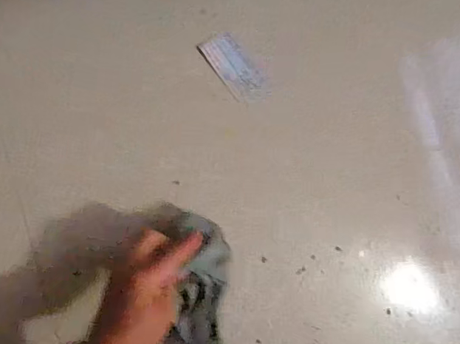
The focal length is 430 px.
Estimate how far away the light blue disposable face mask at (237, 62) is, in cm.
58.3
